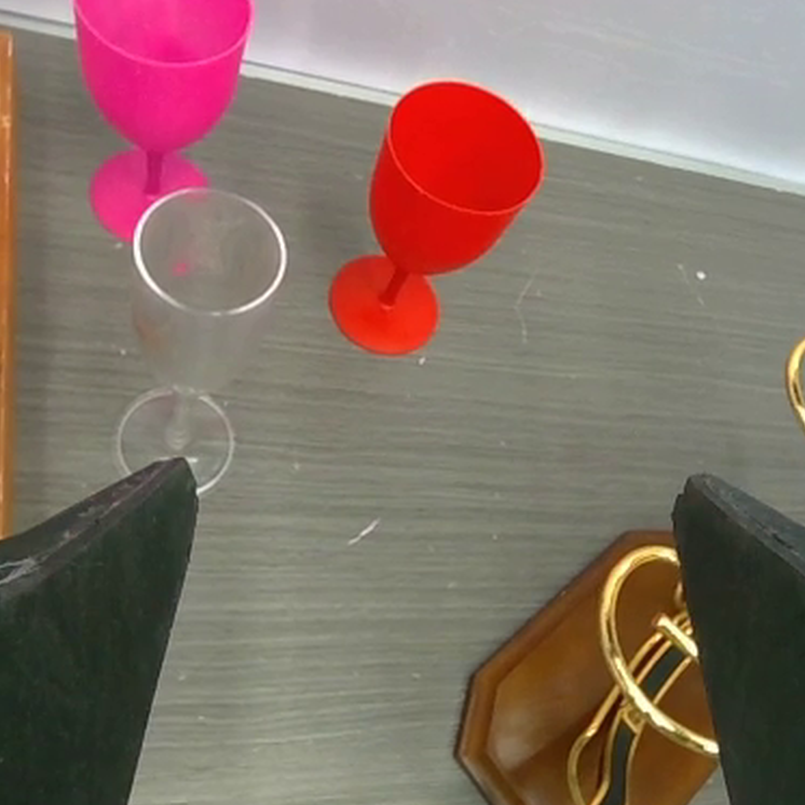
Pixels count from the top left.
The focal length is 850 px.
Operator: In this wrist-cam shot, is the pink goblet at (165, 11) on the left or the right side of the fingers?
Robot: left
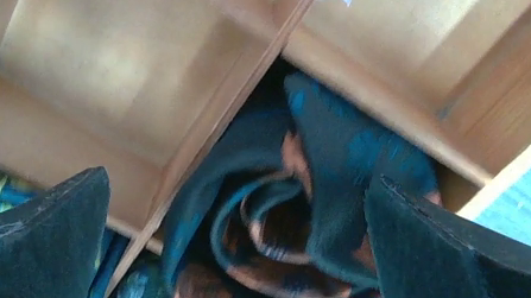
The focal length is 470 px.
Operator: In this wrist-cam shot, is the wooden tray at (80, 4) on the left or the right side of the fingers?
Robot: left
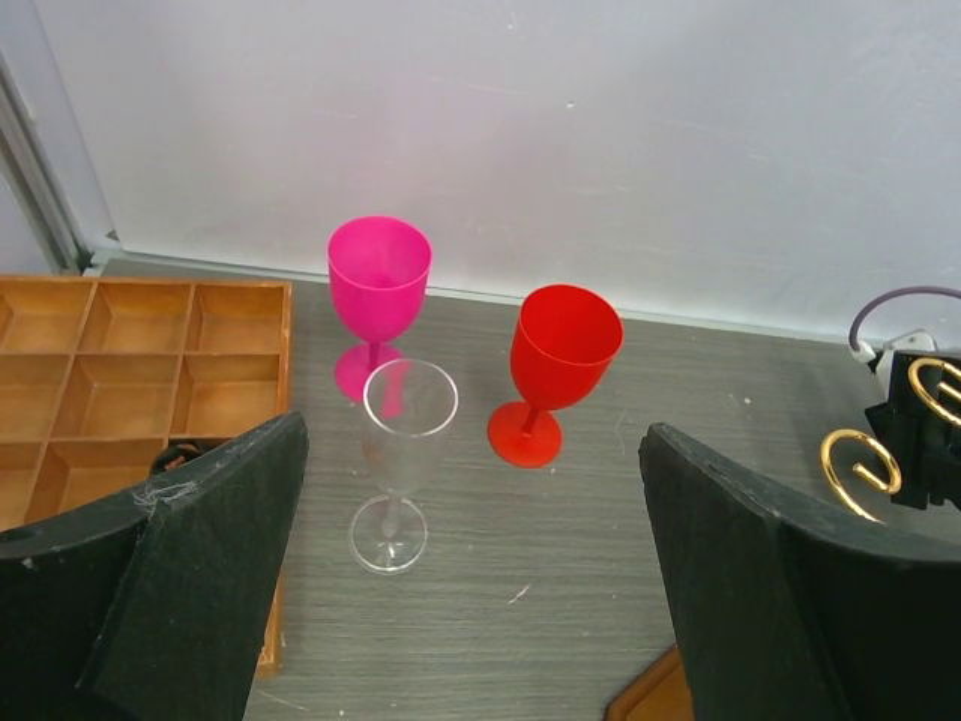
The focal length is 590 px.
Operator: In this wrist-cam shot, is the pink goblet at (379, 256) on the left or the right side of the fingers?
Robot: left
